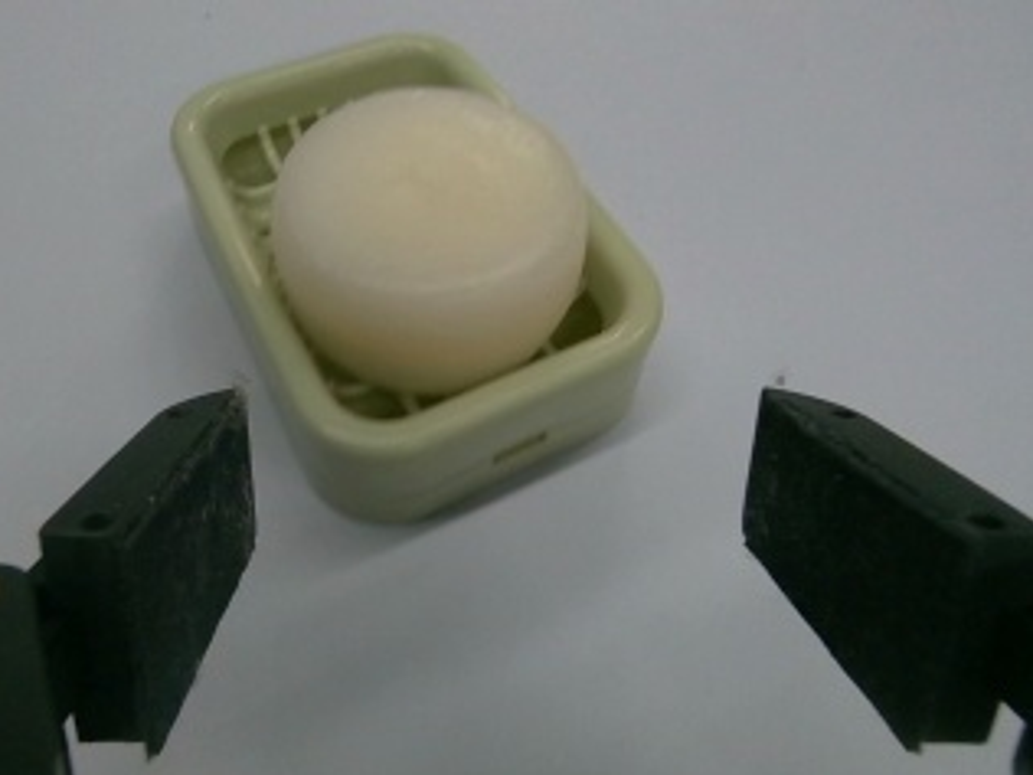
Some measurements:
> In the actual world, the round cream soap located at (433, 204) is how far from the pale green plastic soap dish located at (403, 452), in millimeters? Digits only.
50
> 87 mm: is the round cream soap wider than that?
No.
